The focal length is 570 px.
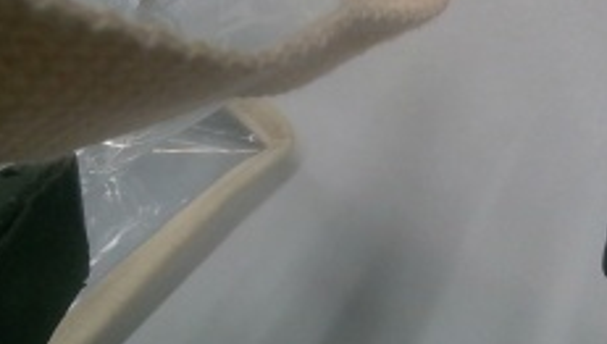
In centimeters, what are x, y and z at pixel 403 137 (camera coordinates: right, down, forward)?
(3.5, -1.2, 20.1)

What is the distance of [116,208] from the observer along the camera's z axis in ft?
0.541

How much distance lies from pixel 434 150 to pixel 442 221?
0.097 ft

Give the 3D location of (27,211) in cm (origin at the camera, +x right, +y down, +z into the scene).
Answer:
(-3.5, 0.5, 7.2)

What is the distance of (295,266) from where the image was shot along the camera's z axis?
164 millimetres

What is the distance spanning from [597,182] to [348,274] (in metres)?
0.099

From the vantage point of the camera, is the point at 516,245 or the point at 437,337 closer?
the point at 437,337

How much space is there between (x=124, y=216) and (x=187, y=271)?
0.083 ft

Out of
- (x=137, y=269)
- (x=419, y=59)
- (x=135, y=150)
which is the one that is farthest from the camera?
(x=419, y=59)

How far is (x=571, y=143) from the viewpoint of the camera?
8.28 inches

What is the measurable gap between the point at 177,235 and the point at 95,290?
25mm

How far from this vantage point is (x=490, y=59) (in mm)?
236

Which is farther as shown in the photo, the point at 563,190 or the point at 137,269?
the point at 563,190

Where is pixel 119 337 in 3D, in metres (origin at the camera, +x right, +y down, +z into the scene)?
(-0.046, 0.041, 0.142)

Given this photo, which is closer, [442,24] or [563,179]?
[563,179]

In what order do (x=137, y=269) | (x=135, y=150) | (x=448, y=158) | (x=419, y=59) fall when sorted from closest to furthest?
1. (x=137, y=269)
2. (x=135, y=150)
3. (x=448, y=158)
4. (x=419, y=59)

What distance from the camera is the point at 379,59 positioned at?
0.227 m

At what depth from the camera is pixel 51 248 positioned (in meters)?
0.079

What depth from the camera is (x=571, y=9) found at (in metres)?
0.268

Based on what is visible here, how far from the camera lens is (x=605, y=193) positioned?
19.7cm

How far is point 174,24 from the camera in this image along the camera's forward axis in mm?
226

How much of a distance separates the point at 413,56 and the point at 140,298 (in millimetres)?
144

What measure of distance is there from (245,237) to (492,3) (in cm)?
17.0
